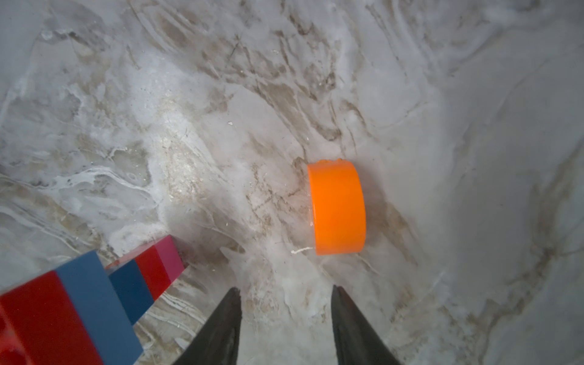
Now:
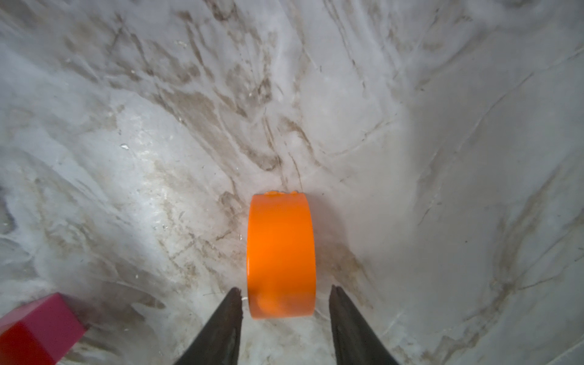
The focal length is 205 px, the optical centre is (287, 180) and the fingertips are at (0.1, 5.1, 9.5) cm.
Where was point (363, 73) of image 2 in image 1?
[404, 65]
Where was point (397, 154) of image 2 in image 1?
[434, 127]
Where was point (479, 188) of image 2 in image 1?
[510, 156]
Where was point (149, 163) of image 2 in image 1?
[246, 135]
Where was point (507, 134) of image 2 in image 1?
[530, 109]
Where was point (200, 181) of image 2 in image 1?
[280, 148]
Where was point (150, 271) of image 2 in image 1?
[237, 220]
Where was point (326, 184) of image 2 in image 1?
[376, 151]
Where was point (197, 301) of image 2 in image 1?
[269, 248]
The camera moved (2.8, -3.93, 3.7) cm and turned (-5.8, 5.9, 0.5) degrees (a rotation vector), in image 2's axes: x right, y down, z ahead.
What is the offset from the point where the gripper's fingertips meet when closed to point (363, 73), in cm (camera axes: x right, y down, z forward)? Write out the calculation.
Same point in image 1: (404, 65)
Lens distortion: small, but non-square pixels can throw off triangulation
Estimated depth ≈ 11.0 cm
Right of the camera ≈ 4.1 cm
Down from the camera ≈ -5.4 cm
From the fingertips = (right, down, depth) − fingertips = (4.1, -5.4, 11.0) − (0.1, 5.1, 9.5) = (4.0, -10.5, 1.5) cm
Is that point where the fingertips would close? no
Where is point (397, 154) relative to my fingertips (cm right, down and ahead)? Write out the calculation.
Same point in image 1: (434, 127)
Lens distortion: small
With the camera's turn undone = (434, 127) rotated by (5.8, -5.9, -0.5) degrees = (407, 107)
Shift in y = 107 − 154 = -47 px
Pixels from centre = 107 − 180 = -73 px
Depth = (focal length × move down − pixels from centre × move ahead) / shift = (205 × (-3.93) − (-73) × 3.7) / (-47) = (-805.65 − (-270.1)) / (-47) = -535.55 / (-47) = 11.4 cm
Right of the camera = (x − centre x) × depth / focal length = (397 − 287) × 11.4 / 205 = 6.1 cm
Down from the camera = (y − centre y) × depth / focal length = (154 − 180) × 11.4 / 205 = -1.4 cm
From the fingertips = (right, down, depth) − fingertips = (6.1, -1.4, 11.4) − (0.1, 5.1, 9.5) = (6.0, -6.5, 1.9) cm
Is that point where the fingertips would close? no
